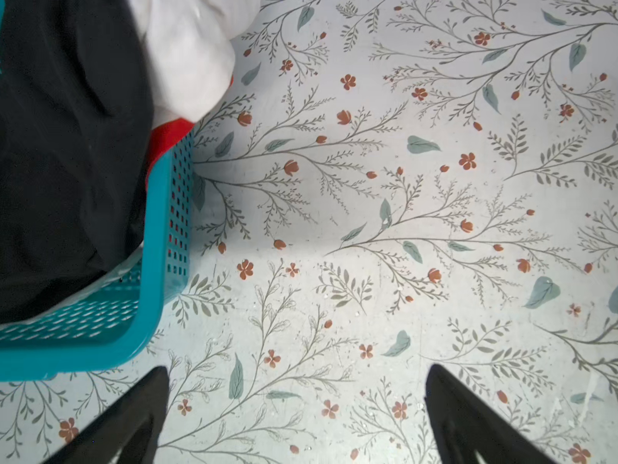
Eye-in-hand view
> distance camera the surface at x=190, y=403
approx. 0.225 meters
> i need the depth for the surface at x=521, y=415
approx. 0.217 meters
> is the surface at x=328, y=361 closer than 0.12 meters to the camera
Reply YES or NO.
NO
